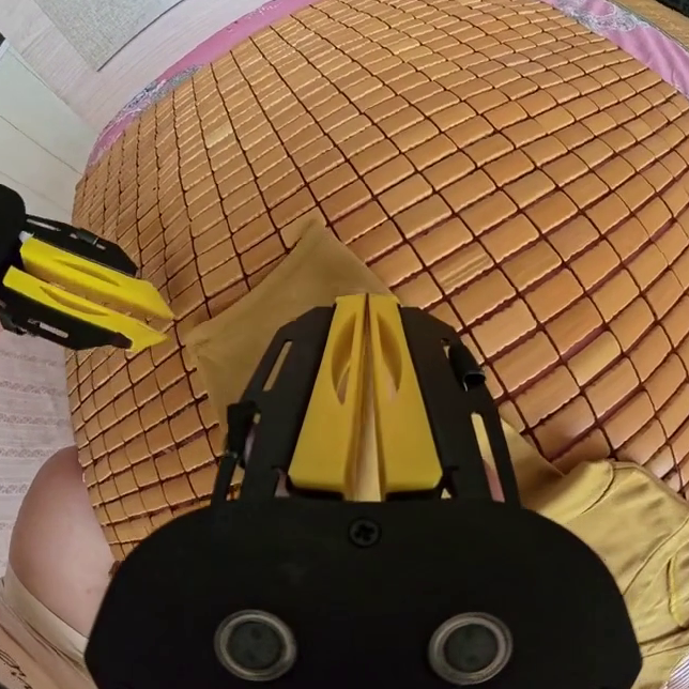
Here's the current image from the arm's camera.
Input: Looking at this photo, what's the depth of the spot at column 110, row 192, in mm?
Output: Depth: 329 mm.
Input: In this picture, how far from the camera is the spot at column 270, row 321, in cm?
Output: Roughly 20.5 cm.
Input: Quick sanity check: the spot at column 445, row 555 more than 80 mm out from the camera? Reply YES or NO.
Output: NO
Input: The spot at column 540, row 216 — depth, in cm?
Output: Around 16.0 cm.
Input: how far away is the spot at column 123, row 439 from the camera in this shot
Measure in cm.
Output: It's about 23.6 cm away.
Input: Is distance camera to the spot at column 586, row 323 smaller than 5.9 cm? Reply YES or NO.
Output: NO
